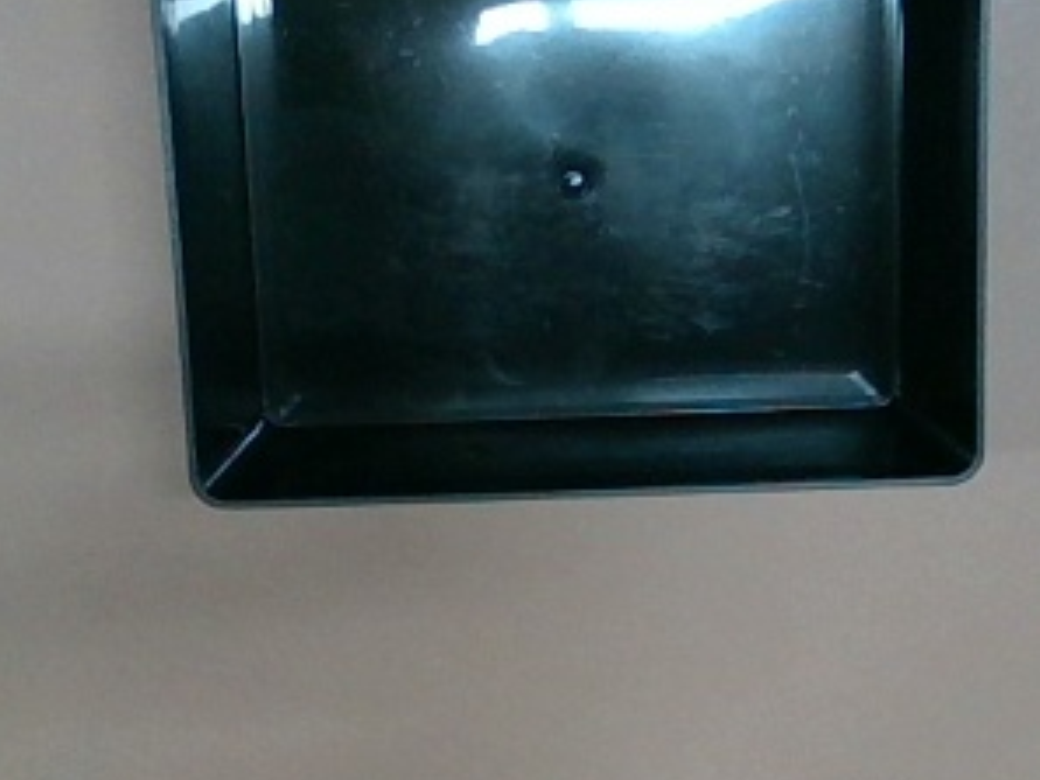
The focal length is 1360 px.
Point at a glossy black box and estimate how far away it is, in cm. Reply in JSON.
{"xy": [576, 187], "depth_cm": 63.1}
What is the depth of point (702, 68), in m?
0.62
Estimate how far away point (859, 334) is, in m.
0.64
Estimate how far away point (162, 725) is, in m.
0.68
